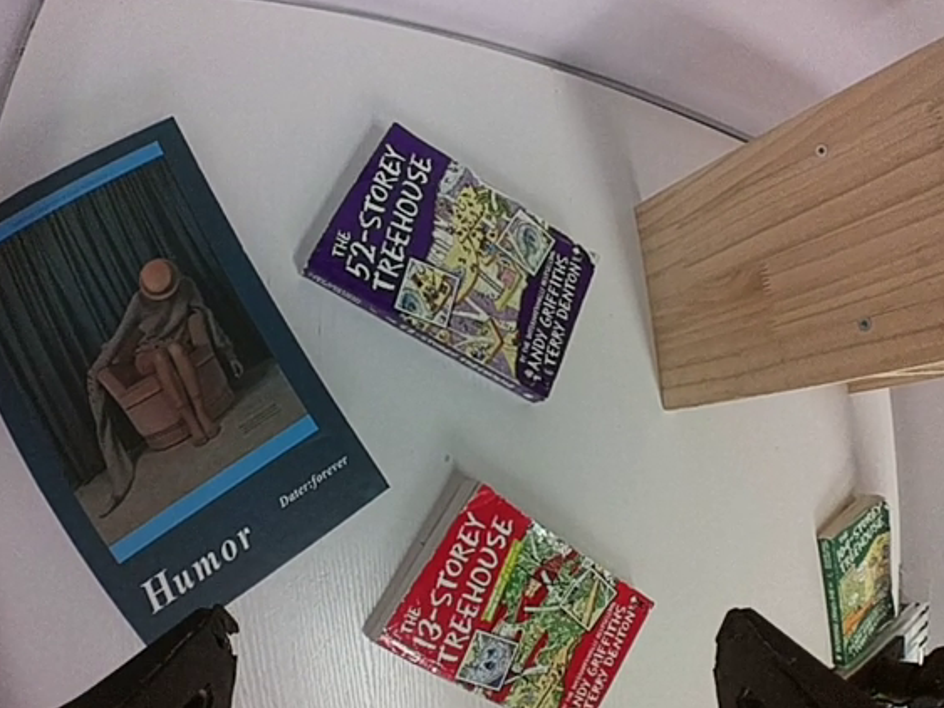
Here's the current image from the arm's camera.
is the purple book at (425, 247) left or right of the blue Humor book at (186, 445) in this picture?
Right.
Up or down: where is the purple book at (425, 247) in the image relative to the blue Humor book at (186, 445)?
Up.
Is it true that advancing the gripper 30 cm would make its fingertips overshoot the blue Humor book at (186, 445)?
Yes.
